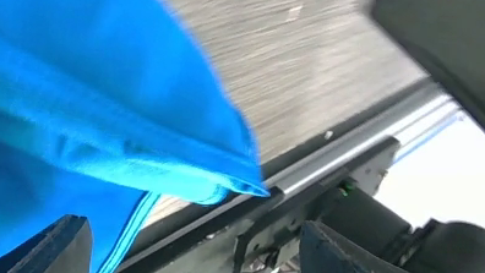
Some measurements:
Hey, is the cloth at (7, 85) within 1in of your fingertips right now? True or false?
false
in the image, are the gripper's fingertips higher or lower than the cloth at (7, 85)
lower
